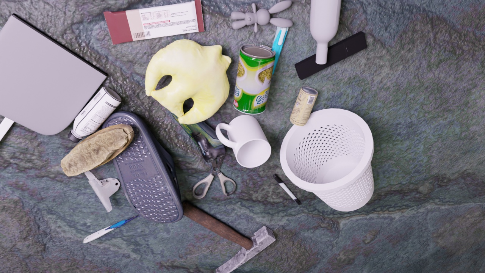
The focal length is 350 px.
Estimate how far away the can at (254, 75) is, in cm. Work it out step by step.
Opposite edges: (258, 44), (249, 114)
Physical size parallel to the image plane ≈ 13.4 cm
Size in pixels = √((258 - 249)² + (114 - 44)²) = 71 px
Distance = focal length · physical size / size in pixels = 350 · 13.4 / 71 = 66.1 cm
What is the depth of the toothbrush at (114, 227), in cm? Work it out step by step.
Opposite edges: (82, 241), (138, 215)
Physical size parallel to the image plane ≈ 14.9 cm
Size in pixels = √((138 - 82)² + (241 - 215)²) = 62 px
Distance = focal length · physical size / size in pixels = 350 · 14.9 / 62 = 84.1 cm
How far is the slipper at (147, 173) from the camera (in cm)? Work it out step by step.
Opposite edges: (126, 111), (164, 222)
Physical size parallel to the image plane ≈ 24.6 cm
Size in pixels = √((164 - 126)² + (222 - 111)²) = 117 px
Distance = focal length · physical size / size in pixels = 350 · 24.6 / 117 = 73.6 cm
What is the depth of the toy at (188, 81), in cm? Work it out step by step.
Opposite edges: (144, 83), (229, 84)
Physical size parallel to the image plane ≈ 15.5 cm
Size in pixels = √((229 - 144)² + (84 - 83)²) = 85 px
Distance = focal length · physical size / size in pixels = 350 · 15.5 / 85 = 63.8 cm
